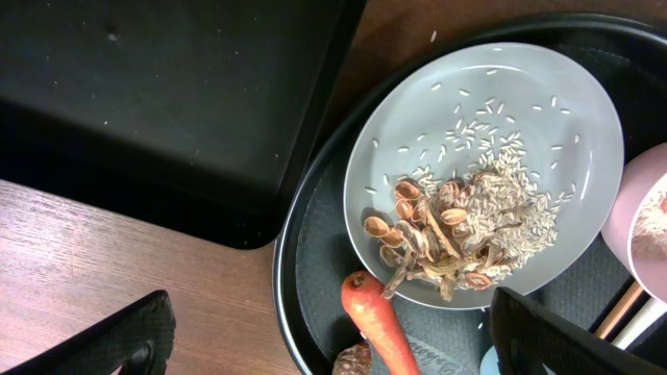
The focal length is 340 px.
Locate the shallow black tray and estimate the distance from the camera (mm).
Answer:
(156,104), 215 mm

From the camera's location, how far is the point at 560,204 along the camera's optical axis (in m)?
0.246

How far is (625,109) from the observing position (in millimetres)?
230

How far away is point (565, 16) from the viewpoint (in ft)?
0.645

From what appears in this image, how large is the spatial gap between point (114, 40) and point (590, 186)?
1.093 ft

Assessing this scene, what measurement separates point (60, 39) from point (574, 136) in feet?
1.102

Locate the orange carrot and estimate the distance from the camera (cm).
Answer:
(377, 325), 25.0 cm

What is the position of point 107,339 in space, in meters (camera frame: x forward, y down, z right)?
(0.069, 0.031, -0.046)

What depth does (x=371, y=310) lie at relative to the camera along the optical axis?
24.5 cm

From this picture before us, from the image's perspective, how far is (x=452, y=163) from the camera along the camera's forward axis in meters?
0.232

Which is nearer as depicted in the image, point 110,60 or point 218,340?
point 110,60

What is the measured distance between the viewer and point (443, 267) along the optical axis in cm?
24.5

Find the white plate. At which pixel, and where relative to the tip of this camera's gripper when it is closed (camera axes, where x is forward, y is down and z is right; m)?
(443,109), offset (0.124, -0.085, 0.072)

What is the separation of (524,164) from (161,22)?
0.828 ft

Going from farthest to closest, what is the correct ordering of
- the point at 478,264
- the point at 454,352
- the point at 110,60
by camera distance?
the point at 454,352 > the point at 478,264 > the point at 110,60

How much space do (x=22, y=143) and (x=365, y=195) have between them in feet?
0.741

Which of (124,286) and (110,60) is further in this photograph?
(124,286)

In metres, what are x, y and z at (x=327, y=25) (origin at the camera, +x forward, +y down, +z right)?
(0.205, -0.099, -0.004)

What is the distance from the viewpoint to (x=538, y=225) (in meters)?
0.248

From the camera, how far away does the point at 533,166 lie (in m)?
0.235
